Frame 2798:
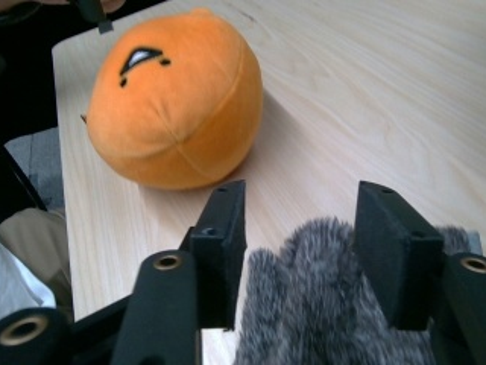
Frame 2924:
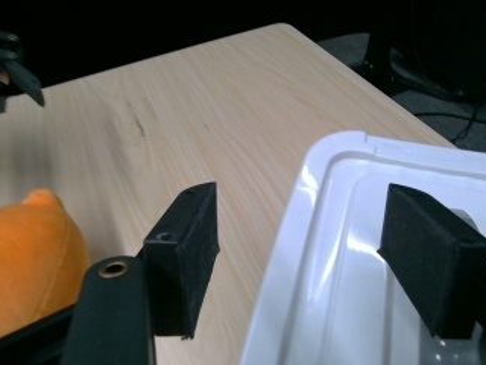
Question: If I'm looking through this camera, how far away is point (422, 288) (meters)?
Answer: Roughly 0.077m

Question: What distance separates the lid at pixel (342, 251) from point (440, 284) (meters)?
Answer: Roughly 0.115m

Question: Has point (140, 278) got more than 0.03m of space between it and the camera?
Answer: Yes

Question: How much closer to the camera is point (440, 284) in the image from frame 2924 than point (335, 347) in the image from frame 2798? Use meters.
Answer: 0.067m

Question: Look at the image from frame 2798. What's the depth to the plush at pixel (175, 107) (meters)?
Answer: Roughly 0.185m

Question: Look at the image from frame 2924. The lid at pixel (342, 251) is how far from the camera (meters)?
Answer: Roughly 0.182m

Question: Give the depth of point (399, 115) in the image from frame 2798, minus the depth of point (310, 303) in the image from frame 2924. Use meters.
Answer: 0.087m

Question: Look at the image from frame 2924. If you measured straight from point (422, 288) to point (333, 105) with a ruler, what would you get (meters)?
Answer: Roughly 0.425m

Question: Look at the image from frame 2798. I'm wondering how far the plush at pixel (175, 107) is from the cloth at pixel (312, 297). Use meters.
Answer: Roughly 0.121m

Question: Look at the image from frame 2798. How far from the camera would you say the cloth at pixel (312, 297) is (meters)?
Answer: Roughly 0.146m

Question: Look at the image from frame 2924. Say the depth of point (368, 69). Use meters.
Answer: Roughly 1.591m

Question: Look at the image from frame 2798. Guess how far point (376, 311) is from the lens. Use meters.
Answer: Roughly 0.142m

